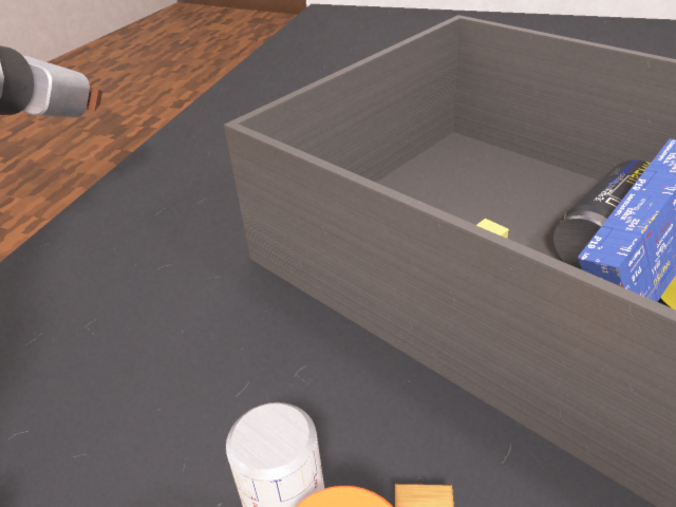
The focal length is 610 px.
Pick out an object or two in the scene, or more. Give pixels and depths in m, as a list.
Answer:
- box (657, 221): 0.536 m

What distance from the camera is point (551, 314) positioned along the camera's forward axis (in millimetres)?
421

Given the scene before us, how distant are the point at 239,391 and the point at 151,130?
2.22 m

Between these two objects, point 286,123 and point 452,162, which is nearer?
point 286,123

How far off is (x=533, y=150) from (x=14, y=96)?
62.3 centimetres

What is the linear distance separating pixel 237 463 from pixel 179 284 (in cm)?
36.3

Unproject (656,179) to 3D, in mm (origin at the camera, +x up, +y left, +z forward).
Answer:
(70, -299, 566)

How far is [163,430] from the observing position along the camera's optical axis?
0.53 metres

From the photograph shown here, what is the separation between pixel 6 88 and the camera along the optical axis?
537 millimetres

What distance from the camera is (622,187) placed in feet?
2.07

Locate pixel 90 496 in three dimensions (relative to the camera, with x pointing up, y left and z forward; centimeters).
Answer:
(-19.1, 19.4, 48.1)

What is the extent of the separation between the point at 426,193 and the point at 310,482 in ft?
1.61

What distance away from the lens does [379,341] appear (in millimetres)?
590

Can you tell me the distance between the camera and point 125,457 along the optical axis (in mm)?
507

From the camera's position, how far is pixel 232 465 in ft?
1.14

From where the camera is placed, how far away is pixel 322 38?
127.6cm
